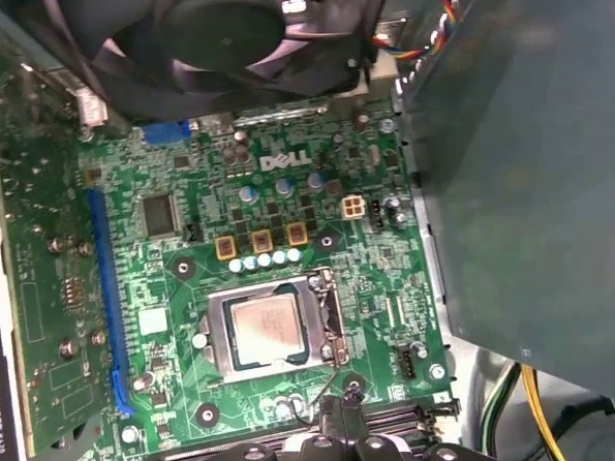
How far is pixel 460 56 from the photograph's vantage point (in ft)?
0.52

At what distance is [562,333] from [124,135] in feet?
0.70

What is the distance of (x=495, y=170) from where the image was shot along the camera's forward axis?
0.481ft

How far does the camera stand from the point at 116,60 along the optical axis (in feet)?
0.46

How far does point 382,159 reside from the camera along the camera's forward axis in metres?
0.22

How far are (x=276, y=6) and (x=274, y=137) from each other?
0.10 metres

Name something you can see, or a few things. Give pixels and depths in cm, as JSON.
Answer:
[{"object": "green motherboard", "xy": [203, 288], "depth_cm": 21.1}, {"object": "socket", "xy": [271, 333], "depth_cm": 20.2}, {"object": "black fan", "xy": [223, 35], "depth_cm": 12.0}]

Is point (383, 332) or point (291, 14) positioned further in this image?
point (383, 332)

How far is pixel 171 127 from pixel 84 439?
0.482ft

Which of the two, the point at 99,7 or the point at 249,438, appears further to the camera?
the point at 249,438

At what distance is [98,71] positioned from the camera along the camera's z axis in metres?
0.13

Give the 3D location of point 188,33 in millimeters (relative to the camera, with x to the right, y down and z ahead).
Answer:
(-33, -55, 117)

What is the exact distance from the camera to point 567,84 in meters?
0.10

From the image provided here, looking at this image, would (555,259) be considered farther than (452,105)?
No

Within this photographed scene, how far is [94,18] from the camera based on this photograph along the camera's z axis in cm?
11.5

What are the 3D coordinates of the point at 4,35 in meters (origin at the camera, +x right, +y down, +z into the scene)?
(-0.112, -0.072, 0.154)

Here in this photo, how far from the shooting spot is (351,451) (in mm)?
105

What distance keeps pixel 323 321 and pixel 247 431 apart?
0.07m
